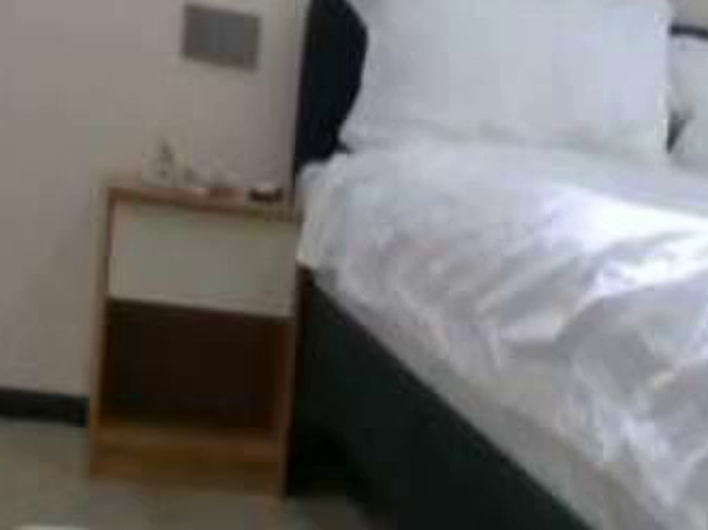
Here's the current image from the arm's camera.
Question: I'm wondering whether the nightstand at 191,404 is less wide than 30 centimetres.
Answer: No.

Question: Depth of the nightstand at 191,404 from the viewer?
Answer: Approximately 83.4 inches.

